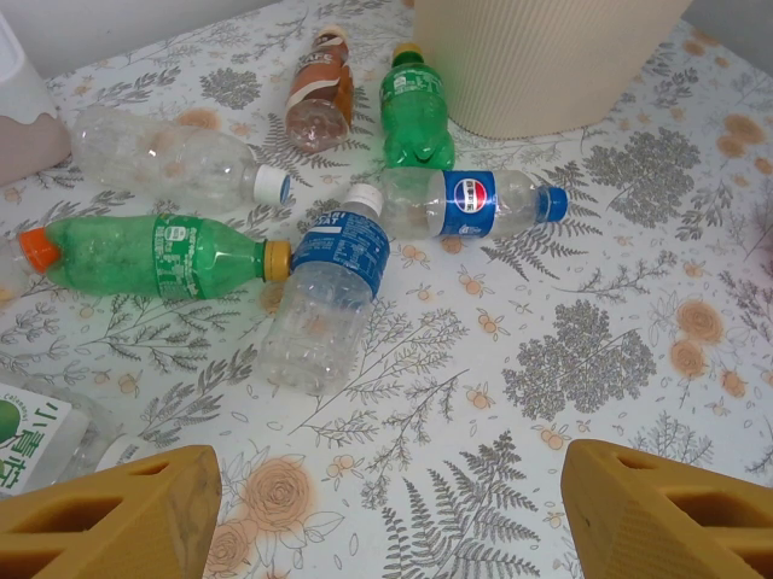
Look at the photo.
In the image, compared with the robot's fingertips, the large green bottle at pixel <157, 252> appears higher.
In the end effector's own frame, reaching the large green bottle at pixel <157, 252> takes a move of 15.3 cm to the left, 4.1 cm down and 22.4 cm forward.
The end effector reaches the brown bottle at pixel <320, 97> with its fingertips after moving 5.6 cm to the left, 4.8 cm up and 35.2 cm forward.
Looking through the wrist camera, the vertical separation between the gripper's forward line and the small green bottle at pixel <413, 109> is 3.8 cm up.
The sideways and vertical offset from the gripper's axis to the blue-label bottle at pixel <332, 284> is 3.6 cm to the left and 5.8 cm down.
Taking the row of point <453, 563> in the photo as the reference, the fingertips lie above it.
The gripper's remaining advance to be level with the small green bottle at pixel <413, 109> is 36.4 cm.
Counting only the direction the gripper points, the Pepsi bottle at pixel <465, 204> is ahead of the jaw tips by 29.3 cm.
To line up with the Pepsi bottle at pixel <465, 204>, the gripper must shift right.
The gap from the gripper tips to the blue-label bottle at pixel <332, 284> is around 22.4 cm.
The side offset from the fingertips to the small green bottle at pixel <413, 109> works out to 2.2 cm to the right.
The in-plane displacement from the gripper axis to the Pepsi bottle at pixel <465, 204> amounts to 6.0 cm to the right and 2.6 cm down.
